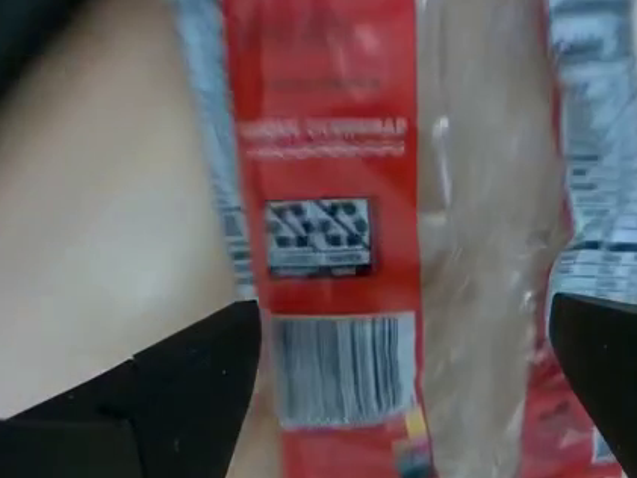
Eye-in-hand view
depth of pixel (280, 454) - 14.2 centimeters
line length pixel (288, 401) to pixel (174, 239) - 5.8 centimeters
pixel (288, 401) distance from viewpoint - 13.3 centimeters
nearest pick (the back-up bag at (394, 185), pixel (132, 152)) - the back-up bag at (394, 185)
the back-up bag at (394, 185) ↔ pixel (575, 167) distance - 5.6 centimeters
